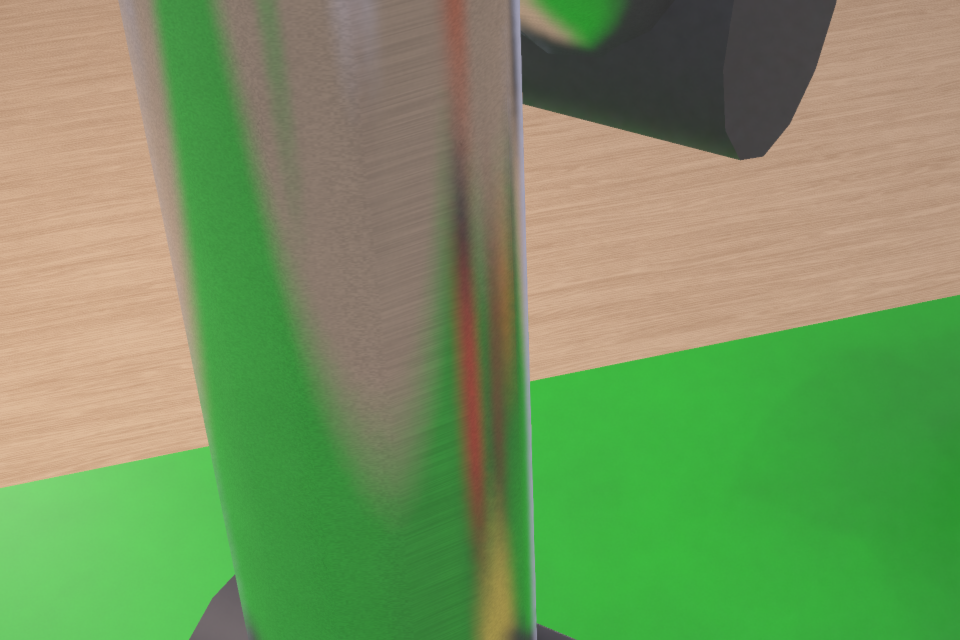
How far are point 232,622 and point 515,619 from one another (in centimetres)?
9.4

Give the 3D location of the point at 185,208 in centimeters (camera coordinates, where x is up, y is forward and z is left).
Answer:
(2.3, 31.0, 5.9)

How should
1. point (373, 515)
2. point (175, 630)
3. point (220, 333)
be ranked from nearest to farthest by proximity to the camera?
point (220, 333)
point (373, 515)
point (175, 630)

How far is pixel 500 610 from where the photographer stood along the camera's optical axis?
0.39 metres

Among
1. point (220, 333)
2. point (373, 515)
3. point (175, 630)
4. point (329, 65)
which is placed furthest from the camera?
point (175, 630)

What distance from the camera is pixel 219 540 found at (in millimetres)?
682

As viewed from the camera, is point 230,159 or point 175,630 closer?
point 230,159

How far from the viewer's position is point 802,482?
0.70 metres

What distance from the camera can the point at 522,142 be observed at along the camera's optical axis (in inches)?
13.11

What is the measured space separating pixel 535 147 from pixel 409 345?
1.88 metres

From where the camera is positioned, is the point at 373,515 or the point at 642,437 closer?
the point at 373,515

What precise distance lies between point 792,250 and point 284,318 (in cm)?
170.8

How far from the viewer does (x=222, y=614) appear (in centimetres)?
44.8

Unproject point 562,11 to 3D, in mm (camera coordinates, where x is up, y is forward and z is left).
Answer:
(84, 417, -22)

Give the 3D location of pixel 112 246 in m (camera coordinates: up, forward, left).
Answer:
(0.096, 2.015, 0.482)

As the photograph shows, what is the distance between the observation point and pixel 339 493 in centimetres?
34.3

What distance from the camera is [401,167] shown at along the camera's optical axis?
29.4cm

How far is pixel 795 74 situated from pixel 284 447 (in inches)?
9.75

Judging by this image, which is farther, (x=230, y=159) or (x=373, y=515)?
(x=373, y=515)

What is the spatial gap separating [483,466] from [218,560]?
34.5 cm

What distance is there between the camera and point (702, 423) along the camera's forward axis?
0.73 metres

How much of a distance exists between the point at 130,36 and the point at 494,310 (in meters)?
0.10

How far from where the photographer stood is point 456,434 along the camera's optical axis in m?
0.34
